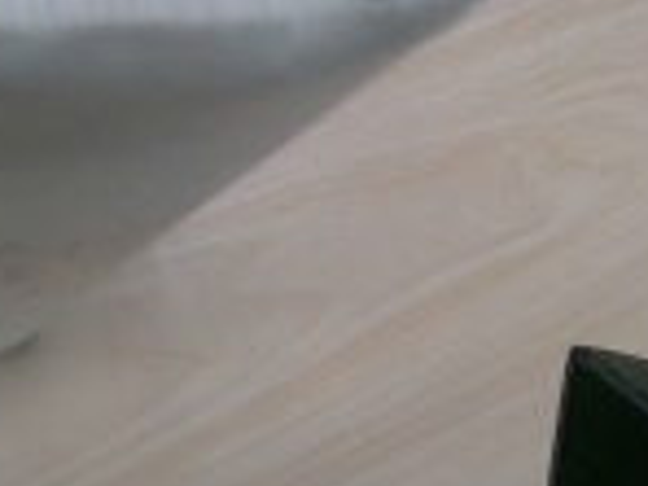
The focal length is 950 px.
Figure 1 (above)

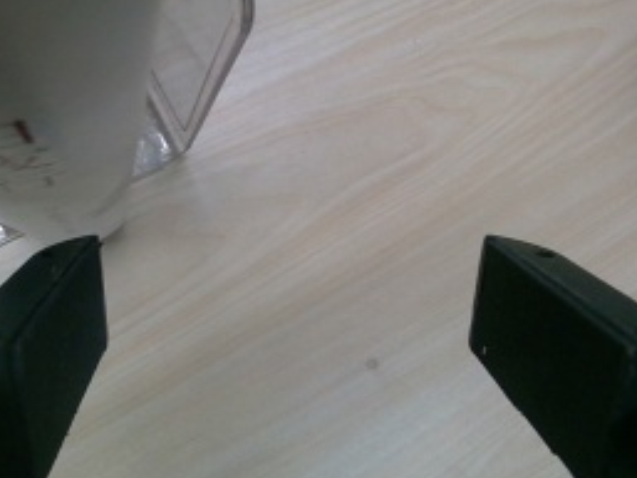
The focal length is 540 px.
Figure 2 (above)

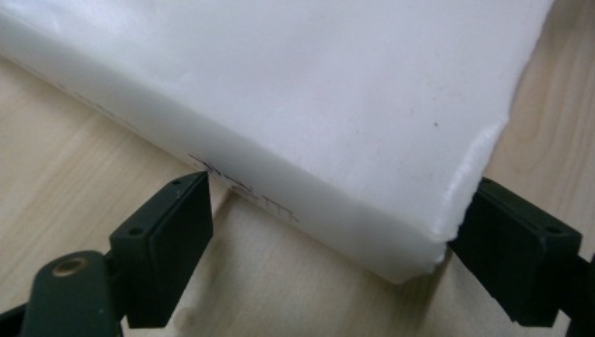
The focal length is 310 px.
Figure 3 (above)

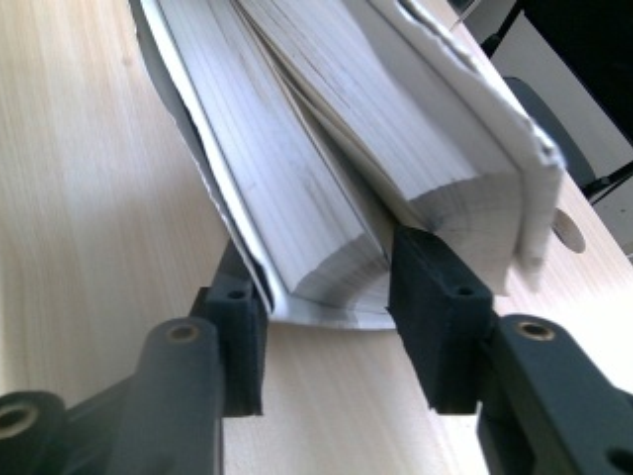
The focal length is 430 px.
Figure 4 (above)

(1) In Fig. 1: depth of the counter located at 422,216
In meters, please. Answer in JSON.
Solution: {"estimate_m": 0.287}
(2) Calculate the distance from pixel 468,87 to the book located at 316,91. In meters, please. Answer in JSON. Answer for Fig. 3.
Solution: {"estimate_m": 0.041}
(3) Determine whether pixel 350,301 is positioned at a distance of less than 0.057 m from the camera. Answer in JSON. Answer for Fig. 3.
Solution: {"estimate": false}
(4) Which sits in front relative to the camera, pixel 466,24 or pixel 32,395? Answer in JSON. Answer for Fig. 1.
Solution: {"estimate": "pixel 32,395"}
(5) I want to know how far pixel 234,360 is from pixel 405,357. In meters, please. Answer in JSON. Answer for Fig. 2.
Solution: {"estimate_m": 0.084}
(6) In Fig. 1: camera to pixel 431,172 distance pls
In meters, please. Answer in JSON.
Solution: {"estimate_m": 0.290}
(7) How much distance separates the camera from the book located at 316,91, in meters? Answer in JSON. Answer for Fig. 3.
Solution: {"estimate_m": 0.081}
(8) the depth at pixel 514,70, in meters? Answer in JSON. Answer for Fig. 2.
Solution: {"estimate_m": 0.298}
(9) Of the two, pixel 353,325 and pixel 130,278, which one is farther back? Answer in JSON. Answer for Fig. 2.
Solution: {"estimate": "pixel 353,325"}
